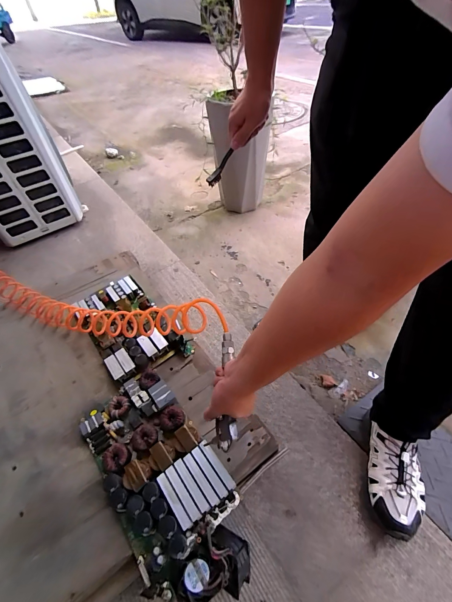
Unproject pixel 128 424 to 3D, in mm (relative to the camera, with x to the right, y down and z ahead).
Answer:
(-217, 274, 615)

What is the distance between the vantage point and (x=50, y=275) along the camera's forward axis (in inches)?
46.61

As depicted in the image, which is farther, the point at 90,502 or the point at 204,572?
the point at 90,502

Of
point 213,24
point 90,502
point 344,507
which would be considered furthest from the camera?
point 213,24

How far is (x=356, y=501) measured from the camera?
60.4 cm

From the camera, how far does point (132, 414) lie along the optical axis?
0.619m

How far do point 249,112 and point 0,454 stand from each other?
0.852 m

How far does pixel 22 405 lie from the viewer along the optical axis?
65.9 centimetres

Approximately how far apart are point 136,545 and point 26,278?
1100 mm

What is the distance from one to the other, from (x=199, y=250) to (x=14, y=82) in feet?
2.901

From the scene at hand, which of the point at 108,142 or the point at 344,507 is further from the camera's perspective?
the point at 108,142

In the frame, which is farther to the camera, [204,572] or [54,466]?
[54,466]

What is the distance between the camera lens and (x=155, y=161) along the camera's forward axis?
2.067 meters

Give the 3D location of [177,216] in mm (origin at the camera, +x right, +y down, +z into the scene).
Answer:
(-271, -468, 1536)

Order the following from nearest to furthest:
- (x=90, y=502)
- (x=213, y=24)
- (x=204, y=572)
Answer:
1. (x=204, y=572)
2. (x=90, y=502)
3. (x=213, y=24)

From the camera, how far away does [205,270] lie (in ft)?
4.077

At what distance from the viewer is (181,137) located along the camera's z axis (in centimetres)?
232.5

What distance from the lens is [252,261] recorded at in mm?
1256

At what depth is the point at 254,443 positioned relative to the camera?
57.2 cm

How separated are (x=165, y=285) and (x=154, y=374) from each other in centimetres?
45.5

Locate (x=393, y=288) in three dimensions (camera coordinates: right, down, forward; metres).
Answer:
(0.136, -0.010, 0.226)

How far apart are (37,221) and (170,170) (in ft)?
3.302

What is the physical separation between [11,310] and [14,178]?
617 mm
